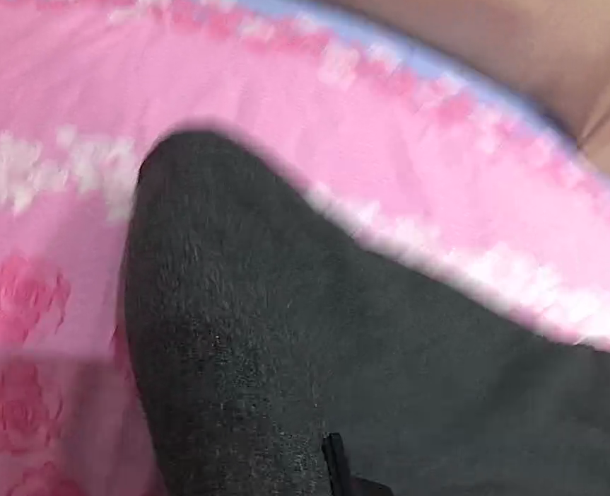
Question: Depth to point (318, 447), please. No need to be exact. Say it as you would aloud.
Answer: Ninety-six millimetres

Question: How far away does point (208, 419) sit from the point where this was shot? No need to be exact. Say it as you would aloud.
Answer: Ninety millimetres

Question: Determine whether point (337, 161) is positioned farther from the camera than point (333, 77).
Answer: No

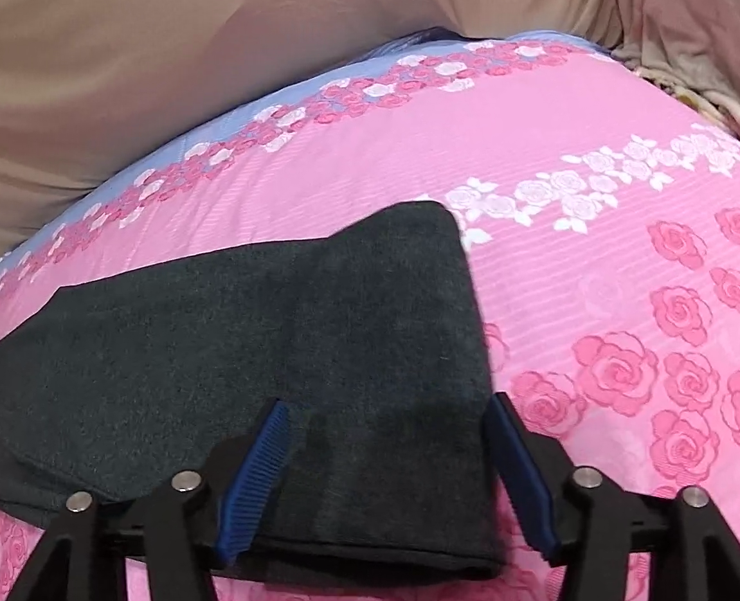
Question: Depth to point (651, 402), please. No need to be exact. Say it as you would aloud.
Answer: One hundred nineteen millimetres

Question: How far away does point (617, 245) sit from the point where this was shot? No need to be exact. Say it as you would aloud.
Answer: One hundred seventy-four millimetres

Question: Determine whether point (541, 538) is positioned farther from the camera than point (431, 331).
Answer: No

